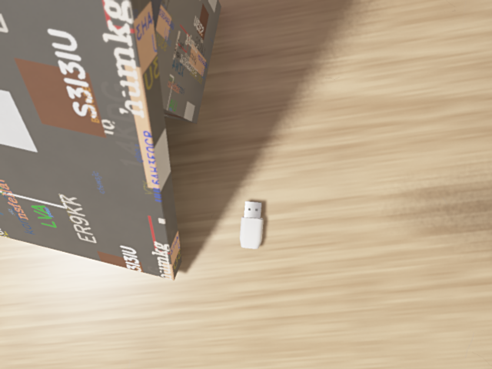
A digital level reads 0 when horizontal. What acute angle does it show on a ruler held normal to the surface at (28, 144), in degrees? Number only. 43
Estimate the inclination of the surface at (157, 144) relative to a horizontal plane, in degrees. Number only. 90
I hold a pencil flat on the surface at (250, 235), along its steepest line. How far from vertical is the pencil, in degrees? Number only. 90
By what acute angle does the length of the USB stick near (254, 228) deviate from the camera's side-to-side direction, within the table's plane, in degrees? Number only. 85
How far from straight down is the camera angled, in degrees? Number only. 7
